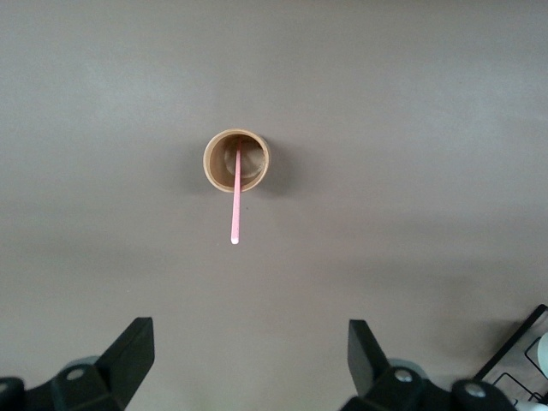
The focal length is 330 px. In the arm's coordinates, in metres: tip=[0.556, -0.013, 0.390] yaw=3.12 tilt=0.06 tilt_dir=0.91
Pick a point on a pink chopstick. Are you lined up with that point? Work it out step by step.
Pink chopstick: at (235, 237)
Where the gripper would land: (275, 204)
Error right in the picture ≈ -0.037 m
Error up in the picture ≈ -0.003 m
Picture right, in the arm's axes = (cos(yaw), sin(yaw)) = (cos(3.12), sin(3.12)) = (-1.000, 0.022)
Picture up, in the arm's axes = (-sin(yaw), cos(yaw)) = (-0.022, -1.000)
Move = error right * picture right + error up * picture up = -0.037 * (-1.000, 0.022) + (-0.003) * (-0.022, -1.000) = (0.037, 0.002) m
Target = tip + move = (0.556, -0.013) + (0.037, 0.002) = (0.593, -0.011) m
Distance to move = sqrt(0.037^2 + 0.002^2) = 0.037 m
Lined up (within 0.02 m)? 0.037 >= 0.02, so no
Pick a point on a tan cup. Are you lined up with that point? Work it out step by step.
Tan cup: at (216, 151)
Where the gripper would land: (275, 204)
Error right in the picture ≈ -0.076 m
Error up in the picture ≈ 0.086 m
Picture right, in the arm's axes = (cos(yaw), sin(yaw)) = (cos(3.12), sin(3.12)) = (-1.000, 0.022)
Picture up, in the arm's axes = (-sin(yaw), cos(yaw)) = (-0.022, -1.000)
Move = error right * picture right + error up * picture up = -0.076 * (-1.000, 0.022) + 0.086 * (-0.022, -1.000) = (0.074, -0.088) m
Target = tip + move = (0.556, -0.013) + (0.074, -0.088) = (0.630, -0.101) m
Distance to move = sqrt(0.074^2 + (-0.088)^2) = 0.115 m
Lined up (within 0.02 m)? 0.115 >= 0.02, so no
